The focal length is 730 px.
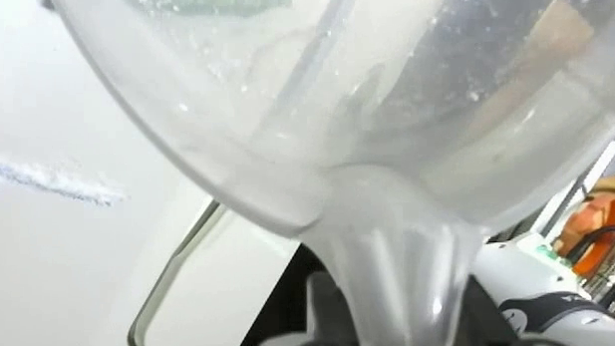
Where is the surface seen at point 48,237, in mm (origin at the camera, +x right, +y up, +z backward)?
(-189, -47, -520)

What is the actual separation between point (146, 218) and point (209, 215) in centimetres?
5.1

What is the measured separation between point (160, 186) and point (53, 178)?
77 mm

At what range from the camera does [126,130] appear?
1.704ft

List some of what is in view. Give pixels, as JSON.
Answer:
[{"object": "pan", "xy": [379, 87]}]

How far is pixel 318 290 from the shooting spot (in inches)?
6.10

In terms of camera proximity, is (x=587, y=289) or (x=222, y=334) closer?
(x=222, y=334)

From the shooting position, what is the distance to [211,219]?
56.8cm

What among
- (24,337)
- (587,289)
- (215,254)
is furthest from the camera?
(587,289)

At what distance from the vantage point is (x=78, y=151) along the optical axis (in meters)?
0.512

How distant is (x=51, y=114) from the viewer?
1.636ft

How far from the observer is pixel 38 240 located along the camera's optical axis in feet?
1.699

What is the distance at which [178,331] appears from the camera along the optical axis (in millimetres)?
603

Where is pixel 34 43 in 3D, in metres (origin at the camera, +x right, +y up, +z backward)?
(-0.182, 0.086, -0.485)

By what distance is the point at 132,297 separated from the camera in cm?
55.8

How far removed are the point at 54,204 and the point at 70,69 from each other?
3.83 inches

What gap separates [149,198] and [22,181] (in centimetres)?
9.0
